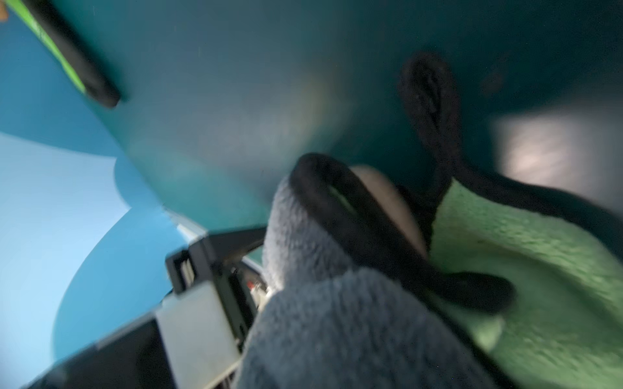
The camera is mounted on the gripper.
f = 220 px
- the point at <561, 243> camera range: 0.08 m
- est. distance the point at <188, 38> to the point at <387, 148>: 0.15 m
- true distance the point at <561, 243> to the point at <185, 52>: 0.22 m
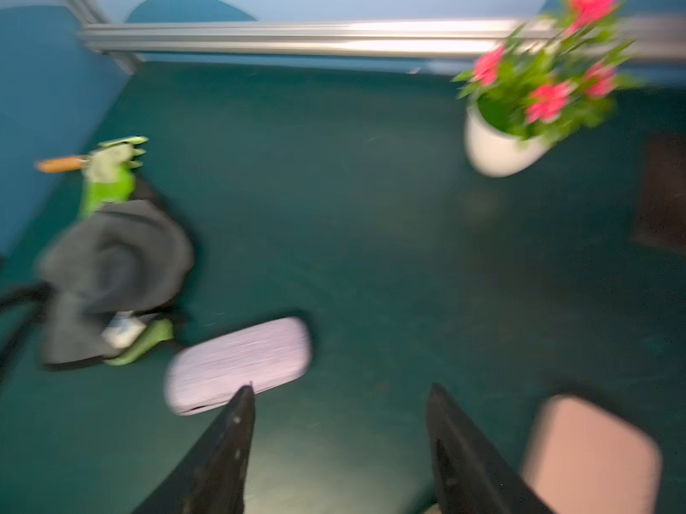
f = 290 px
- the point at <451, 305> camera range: 0.34 m
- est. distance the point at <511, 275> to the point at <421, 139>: 0.22 m
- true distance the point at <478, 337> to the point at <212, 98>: 0.60 m
